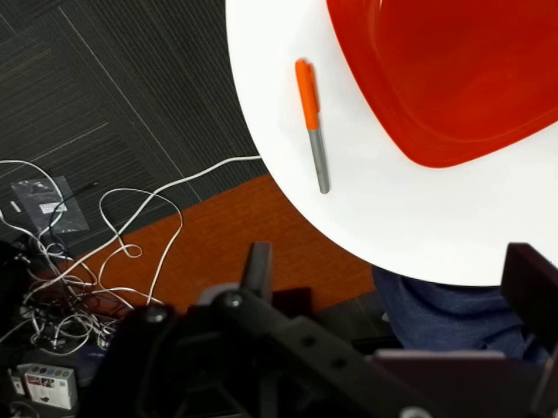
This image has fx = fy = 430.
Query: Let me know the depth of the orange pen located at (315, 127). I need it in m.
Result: 0.425 meters from the camera.
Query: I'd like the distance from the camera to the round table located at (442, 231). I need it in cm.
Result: Somewhere near 50.6 centimeters.
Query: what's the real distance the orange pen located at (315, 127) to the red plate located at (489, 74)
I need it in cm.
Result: ~16.8 centimeters
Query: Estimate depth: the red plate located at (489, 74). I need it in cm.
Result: It's 38.4 centimeters away.
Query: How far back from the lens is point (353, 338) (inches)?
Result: Roughly 63.7 inches.
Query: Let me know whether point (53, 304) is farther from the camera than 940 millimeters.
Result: Yes.
